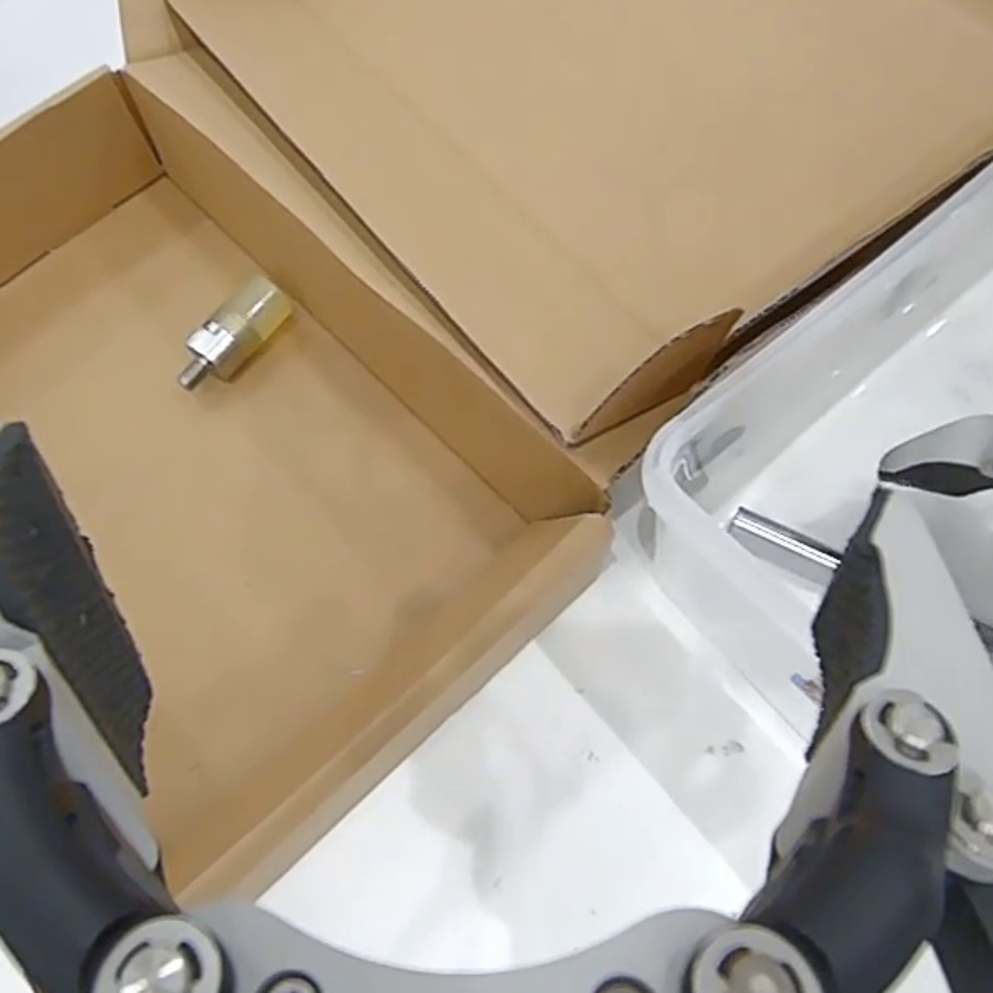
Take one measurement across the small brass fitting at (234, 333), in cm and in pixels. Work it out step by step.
Actual span: about 6.1 cm
Opposite edges: (182, 387), (279, 289)
Span in the image = sqrt((279 - 182)^2 + (387 - 289)^2) = 138 px
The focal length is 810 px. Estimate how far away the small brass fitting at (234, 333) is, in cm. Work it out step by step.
Distance = focal length * actual span / span in the image = 810 * 6.1 / 138 = 35.8 cm
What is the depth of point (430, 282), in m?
0.295
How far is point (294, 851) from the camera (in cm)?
25.2
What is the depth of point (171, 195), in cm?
42.3
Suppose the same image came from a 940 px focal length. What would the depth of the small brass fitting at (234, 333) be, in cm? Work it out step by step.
Distance = focal length * actual span / span in the image = 940 * 6.1 / 138 = 41.6 cm
